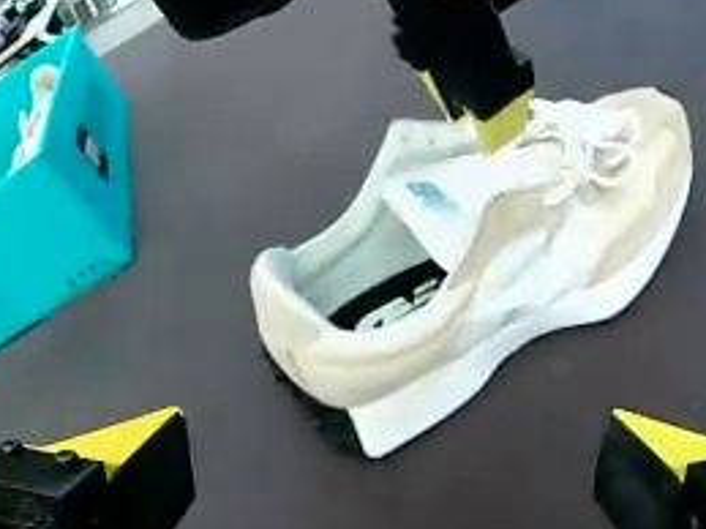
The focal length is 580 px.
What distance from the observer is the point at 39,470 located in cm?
7.6

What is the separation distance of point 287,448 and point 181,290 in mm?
182

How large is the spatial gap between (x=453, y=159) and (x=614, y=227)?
0.308ft

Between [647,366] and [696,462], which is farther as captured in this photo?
[647,366]

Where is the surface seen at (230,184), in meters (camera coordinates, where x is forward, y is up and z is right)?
(0.528, 0.073, -0.115)

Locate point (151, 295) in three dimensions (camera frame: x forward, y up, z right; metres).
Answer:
(0.469, -0.029, -0.171)

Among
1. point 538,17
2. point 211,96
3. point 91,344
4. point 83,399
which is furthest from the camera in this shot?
point 211,96

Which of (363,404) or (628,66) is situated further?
(628,66)

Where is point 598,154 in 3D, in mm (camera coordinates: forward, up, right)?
(272, 55, 125)

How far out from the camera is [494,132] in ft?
0.726

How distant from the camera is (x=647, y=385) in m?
0.273

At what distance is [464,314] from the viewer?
0.853ft

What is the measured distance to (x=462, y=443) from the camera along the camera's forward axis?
29.7 centimetres

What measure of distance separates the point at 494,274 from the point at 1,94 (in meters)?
0.740

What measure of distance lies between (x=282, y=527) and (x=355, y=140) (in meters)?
0.326

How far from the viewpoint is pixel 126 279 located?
19.57 inches

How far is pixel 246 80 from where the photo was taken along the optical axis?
0.653 meters

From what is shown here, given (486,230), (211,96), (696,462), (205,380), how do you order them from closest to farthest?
(696,462), (486,230), (205,380), (211,96)

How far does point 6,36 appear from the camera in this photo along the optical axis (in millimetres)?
1811

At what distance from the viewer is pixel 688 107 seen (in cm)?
37.5

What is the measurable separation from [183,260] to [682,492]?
0.454 m

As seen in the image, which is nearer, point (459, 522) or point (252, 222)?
point (459, 522)

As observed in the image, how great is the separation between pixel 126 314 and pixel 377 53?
0.364 metres
